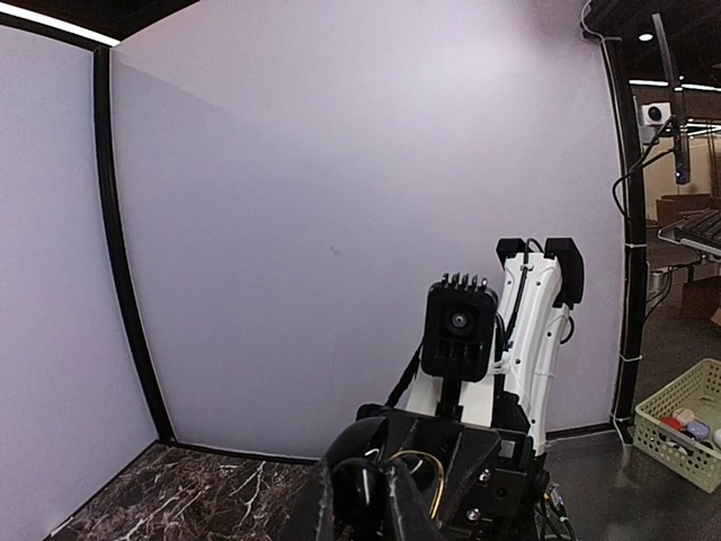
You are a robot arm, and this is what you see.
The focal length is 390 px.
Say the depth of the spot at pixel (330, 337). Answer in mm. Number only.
696

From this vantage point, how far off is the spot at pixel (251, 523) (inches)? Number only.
20.5

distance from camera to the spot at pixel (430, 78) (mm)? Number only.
561

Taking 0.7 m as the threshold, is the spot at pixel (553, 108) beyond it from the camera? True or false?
False.

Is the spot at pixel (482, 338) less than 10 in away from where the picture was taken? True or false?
True.

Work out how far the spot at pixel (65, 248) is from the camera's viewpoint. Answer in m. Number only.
0.630

